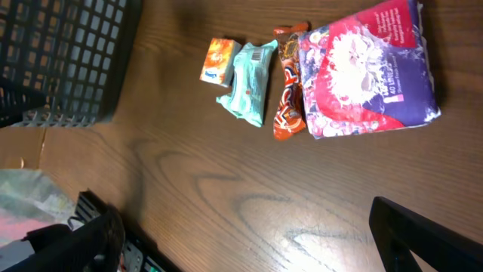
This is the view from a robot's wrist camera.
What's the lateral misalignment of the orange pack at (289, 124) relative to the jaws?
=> Right 6.0 centimetres
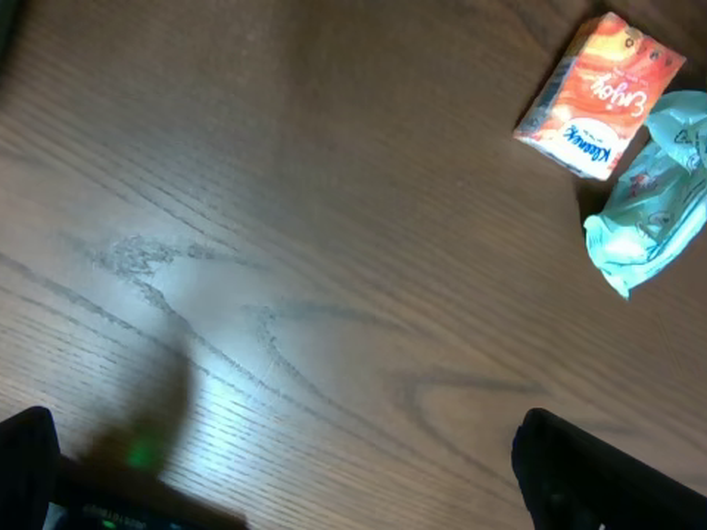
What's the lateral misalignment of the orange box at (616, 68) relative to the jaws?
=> Right 17.7 centimetres
